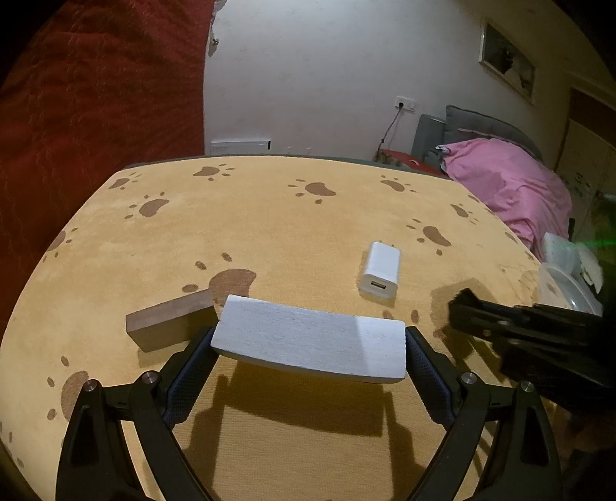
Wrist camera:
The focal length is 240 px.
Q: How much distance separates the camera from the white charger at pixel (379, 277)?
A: About 0.175 m from the camera.
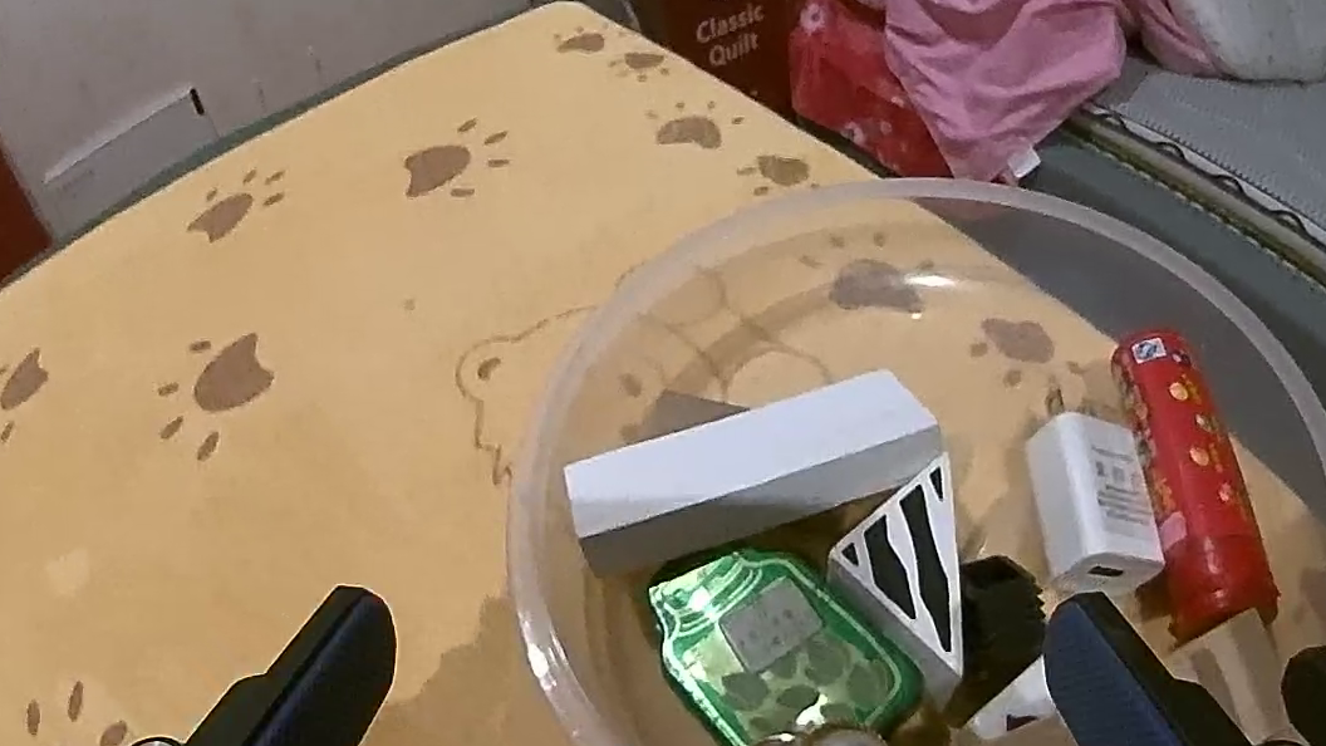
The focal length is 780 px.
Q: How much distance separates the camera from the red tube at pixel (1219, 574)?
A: About 0.154 m from the camera.
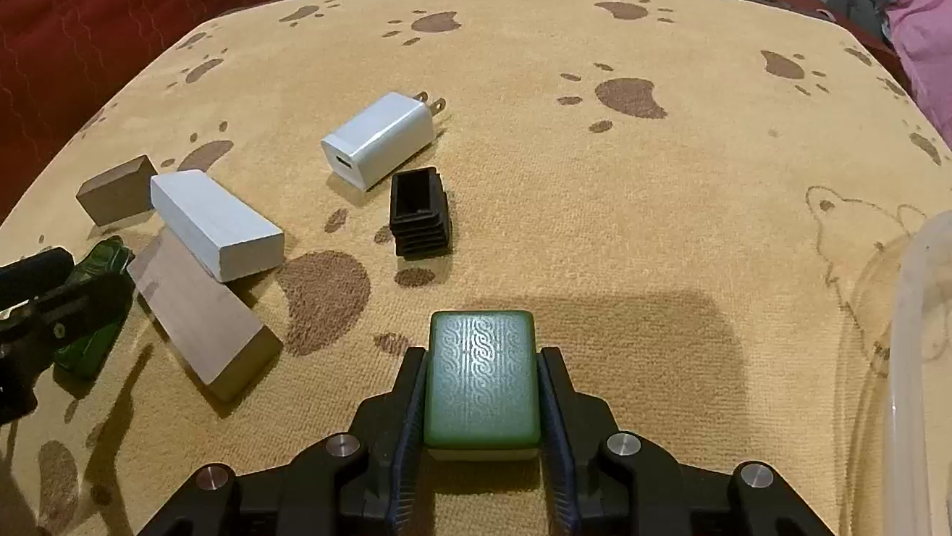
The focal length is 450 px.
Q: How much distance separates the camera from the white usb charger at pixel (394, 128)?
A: About 0.182 m from the camera.
